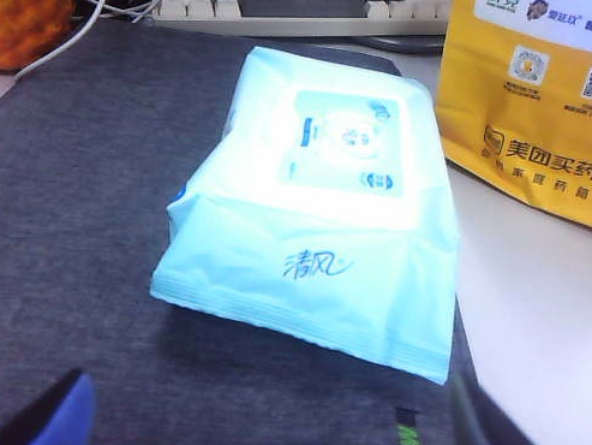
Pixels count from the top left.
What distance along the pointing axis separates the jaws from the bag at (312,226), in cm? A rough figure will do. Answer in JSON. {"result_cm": 12}
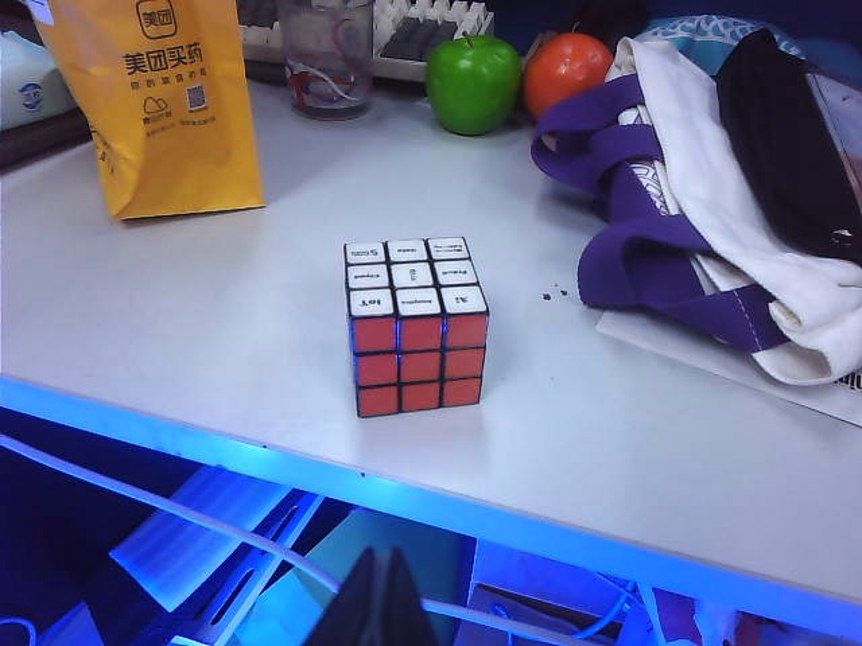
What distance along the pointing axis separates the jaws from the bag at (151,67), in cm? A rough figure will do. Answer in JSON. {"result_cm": 29}
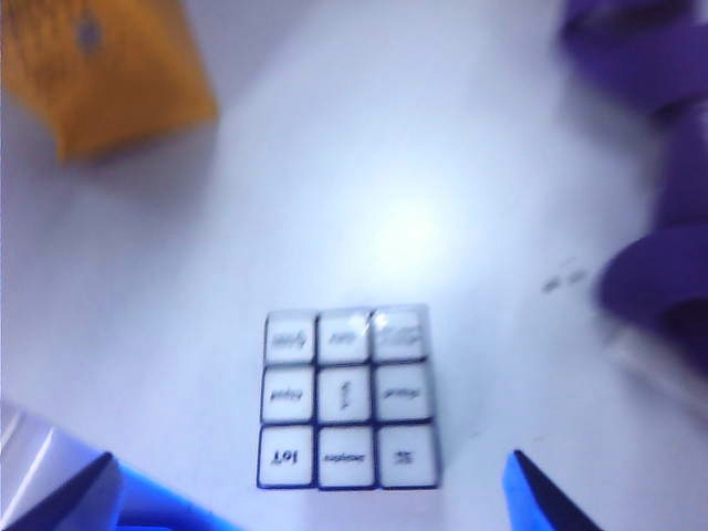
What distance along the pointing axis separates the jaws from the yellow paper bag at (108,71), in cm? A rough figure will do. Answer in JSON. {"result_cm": 19}
